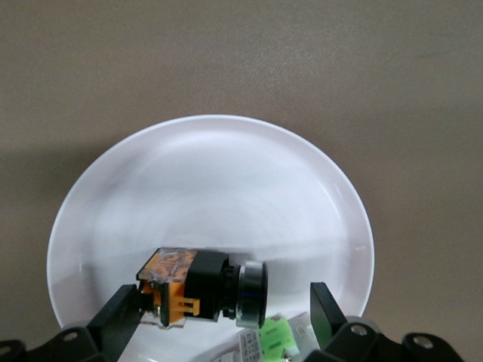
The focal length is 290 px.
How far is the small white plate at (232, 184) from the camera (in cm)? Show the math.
True span ≈ 16.8 cm
Edges: (55, 224), (364, 211)
Span in the image = √((364 − 55)² + (224 − 211)²) = 309 px
Depth = focal length × true span ÷ span in the image = 290 × 16.8 ÷ 309 = 15.8 cm
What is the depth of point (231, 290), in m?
0.15
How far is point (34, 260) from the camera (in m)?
0.17
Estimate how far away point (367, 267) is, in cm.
17.4
